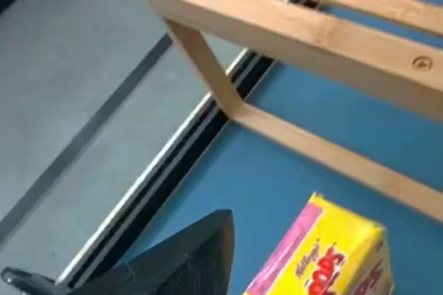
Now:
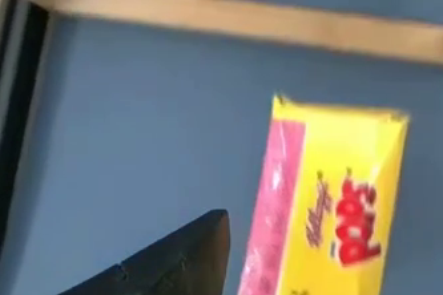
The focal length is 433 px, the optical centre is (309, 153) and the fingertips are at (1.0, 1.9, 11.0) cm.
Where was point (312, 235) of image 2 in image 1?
[299, 270]
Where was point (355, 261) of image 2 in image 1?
out of view
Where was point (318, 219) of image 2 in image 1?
[306, 263]
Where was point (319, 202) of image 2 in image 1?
[311, 254]
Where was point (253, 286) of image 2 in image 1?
[255, 287]
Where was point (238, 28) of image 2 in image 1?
[333, 163]
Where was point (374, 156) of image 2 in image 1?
[354, 241]
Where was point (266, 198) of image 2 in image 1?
[284, 242]
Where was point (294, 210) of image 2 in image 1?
[295, 253]
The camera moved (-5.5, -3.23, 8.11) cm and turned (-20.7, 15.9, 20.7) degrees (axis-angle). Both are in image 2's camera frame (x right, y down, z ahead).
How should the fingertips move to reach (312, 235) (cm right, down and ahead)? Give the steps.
Match in image 1: (299, 270)
Lens distortion: small
Without the rotation = (299, 270) rotated by (20.7, -15.9, -20.7) degrees = (193, 132)
Shift in x = 193 - 312 = -119 px
Pixels from centre = 193 - 309 = -116 px
Depth = (focal length * move right - pixels from centre * move ahead) / shift = (433 * (-5.5) - (-116) * 8.11) / (-119) = (-2381.5 - (-940.76)) / (-119) = -1440.74 / (-119) = 12.1 cm
Right of the camera = (x - centre x) * depth / focal length = (312 - 309) * 12.1 / 433 = 0.1 cm
Down from the camera = (y - centre y) * depth / focal length = (235 - 153) * 12.1 / 433 = 2.3 cm
Offset = (right, down, depth) - fingertips = (0.1, 2.3, 12.1) - (1.0, 1.9, 11.0) = (-0.9, 0.4, 1.1) cm
Would the fingertips close on that exact spot? maybe
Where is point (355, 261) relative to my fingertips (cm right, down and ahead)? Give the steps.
Match in image 1: out of view, so can't triangulate
Estimated depth: about 12.1 cm
Right of the camera = (x - centre x) * depth / focal length = (355 - 309) * 12.1 / 433 = 1.3 cm
Down from the camera = (y - centre y) * depth / focal length = (261 - 153) * 12.1 / 433 = 3.0 cm
Offset = (right, down, depth) - fingertips = (1.3, 3.0, 12.1) - (1.0, 1.9, 11.0) = (0.3, 1.1, 1.1) cm
Would the fingertips close on that exact spot? maybe
